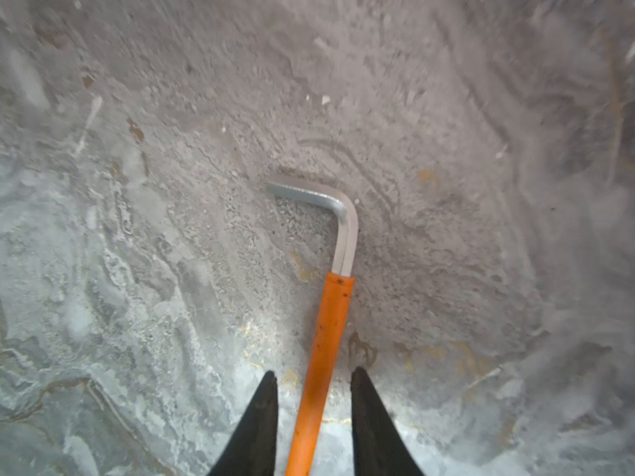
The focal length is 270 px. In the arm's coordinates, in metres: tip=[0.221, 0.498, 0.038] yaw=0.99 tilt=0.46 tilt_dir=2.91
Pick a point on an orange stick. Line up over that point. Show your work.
Orange stick: pixel (328, 329)
Spot straight below the gripper: (312, 364)
Gap right in the image ≈ 0.006 m
Gap up in the image ≈ 0.015 m
Image right, in the arm's axes = (cos(yaw), sin(yaw)) = (cos(0.99), sin(0.99)) = (0.549, 0.836)
Image up, in the arm's axes = (-sin(yaw), cos(yaw)) = (-0.836, 0.549)
Move = gap right × image right + gap up × image up = 0.006 × (0.549, 0.836) + 0.015 × (-0.836, 0.549) = (-0.009, 0.013) m
New position = tip + move = (0.221, 0.498) + (-0.009, 0.013) = (0.212, 0.511) m
Distance to move = √((-0.009)² + 0.013²) = 0.016 m
Lined up already (within 0.02 m)? 0.016 < 0.02, so yes
